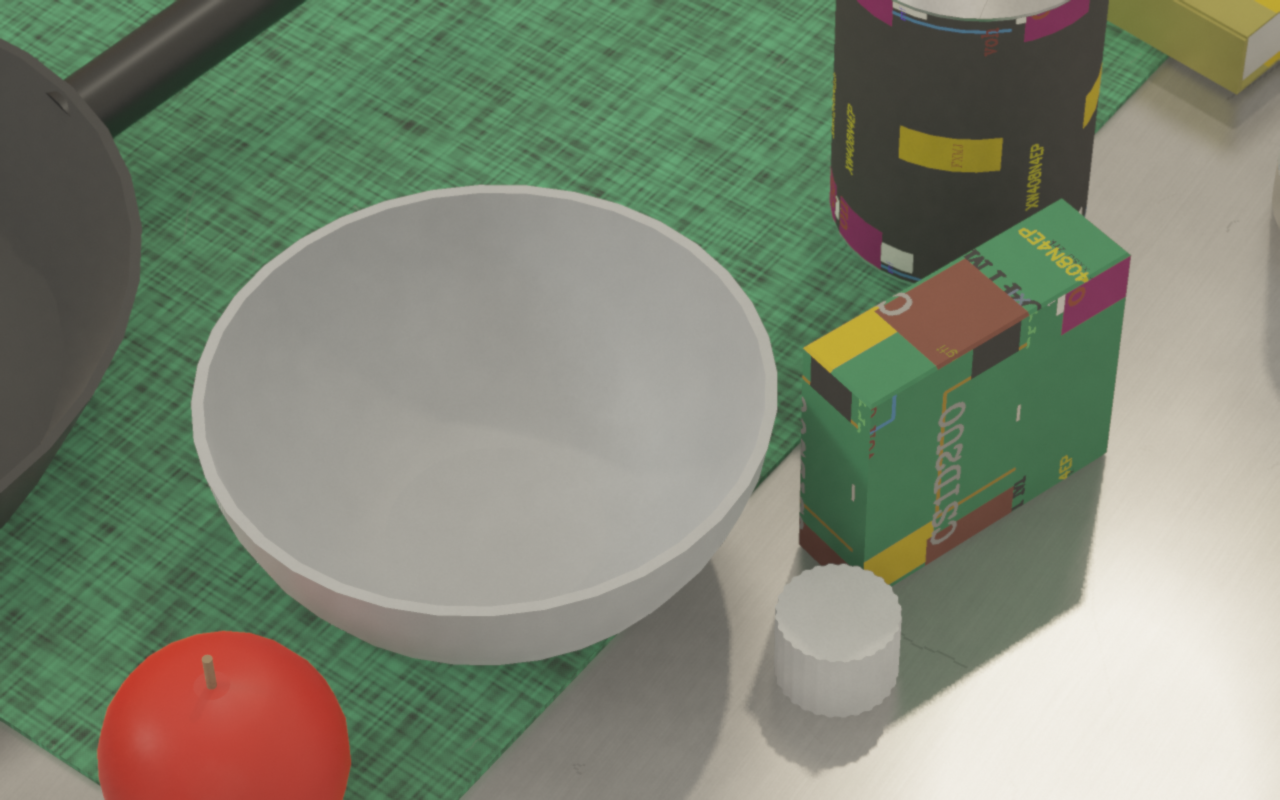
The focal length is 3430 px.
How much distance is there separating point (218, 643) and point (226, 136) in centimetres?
24.2

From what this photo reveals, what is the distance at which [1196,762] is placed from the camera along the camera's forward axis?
0.862m

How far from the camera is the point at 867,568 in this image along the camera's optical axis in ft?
2.913

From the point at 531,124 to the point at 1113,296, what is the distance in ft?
0.707

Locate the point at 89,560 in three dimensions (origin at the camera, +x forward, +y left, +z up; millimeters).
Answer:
(911, 146, -43)

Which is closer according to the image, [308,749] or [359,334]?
[308,749]

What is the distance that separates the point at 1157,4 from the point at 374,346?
270 millimetres

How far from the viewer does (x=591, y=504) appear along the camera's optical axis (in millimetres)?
916

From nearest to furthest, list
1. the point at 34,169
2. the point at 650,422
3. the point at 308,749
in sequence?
the point at 308,749
the point at 650,422
the point at 34,169

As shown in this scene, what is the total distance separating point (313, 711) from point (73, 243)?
0.206 meters

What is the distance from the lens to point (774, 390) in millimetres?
867

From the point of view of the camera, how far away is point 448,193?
918mm

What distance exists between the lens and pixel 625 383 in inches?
36.49

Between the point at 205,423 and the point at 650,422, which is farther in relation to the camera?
the point at 650,422

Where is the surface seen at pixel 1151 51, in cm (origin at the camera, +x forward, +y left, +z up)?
(104.0, -15.5, 10.6)

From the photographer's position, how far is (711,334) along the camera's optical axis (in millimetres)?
905

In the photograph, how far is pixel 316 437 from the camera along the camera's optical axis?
916 millimetres

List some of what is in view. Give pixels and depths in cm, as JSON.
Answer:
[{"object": "cap", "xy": [837, 640], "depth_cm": 86.2}]
